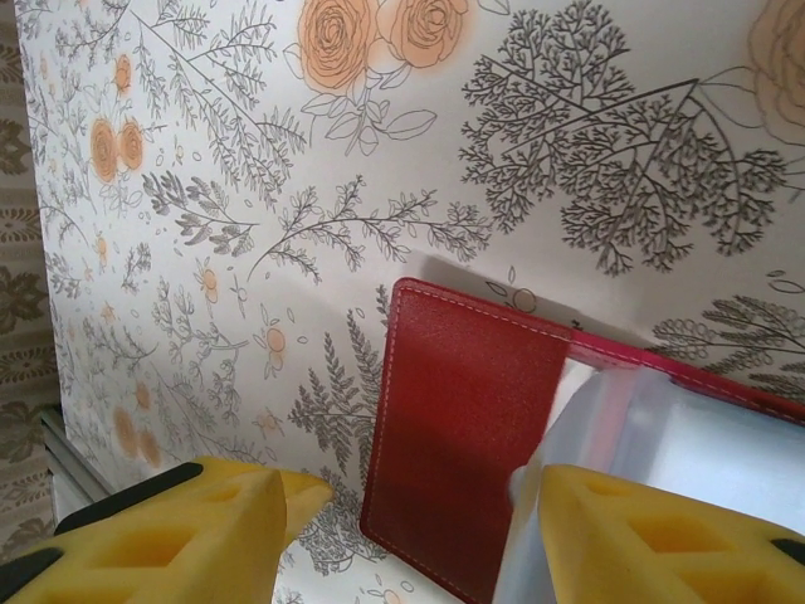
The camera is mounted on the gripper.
Compute the distance from the fingertips to the red wallet. Give it in centimeters. Roughly is fine. Write numbers in words.
Answer: six centimetres
